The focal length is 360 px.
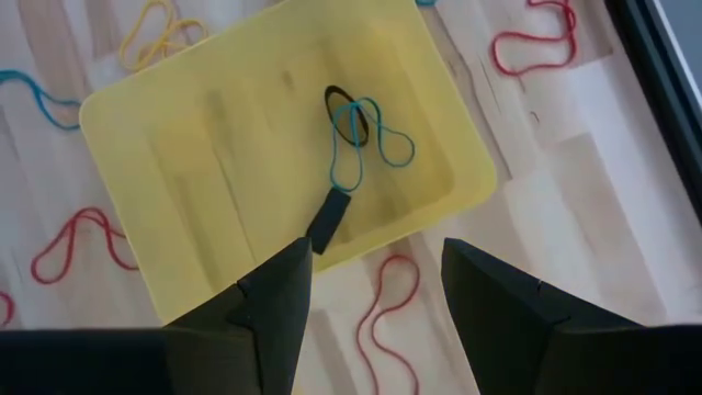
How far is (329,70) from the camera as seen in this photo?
31.1 centimetres

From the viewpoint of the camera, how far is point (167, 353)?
35 mm

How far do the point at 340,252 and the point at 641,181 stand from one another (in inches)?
10.16

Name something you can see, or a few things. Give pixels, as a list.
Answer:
- black band [346,114]
- blue rubber band [378,126]

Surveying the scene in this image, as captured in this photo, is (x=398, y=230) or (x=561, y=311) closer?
(x=561, y=311)

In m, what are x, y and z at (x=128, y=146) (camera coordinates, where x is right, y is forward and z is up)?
(-0.190, 0.305, 0.044)

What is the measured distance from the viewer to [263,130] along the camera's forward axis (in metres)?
0.313

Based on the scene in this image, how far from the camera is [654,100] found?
11.44 inches

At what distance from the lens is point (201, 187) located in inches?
12.40

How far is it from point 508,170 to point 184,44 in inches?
12.07

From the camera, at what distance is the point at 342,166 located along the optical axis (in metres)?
0.308

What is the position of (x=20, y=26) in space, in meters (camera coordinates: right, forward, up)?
(-0.306, 0.329, 0.158)

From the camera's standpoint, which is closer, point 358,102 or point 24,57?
point 358,102

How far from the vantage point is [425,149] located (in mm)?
304

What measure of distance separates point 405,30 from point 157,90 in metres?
0.216

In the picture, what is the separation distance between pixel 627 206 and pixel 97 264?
463mm

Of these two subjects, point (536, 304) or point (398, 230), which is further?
point (398, 230)

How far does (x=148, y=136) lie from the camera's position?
319 millimetres
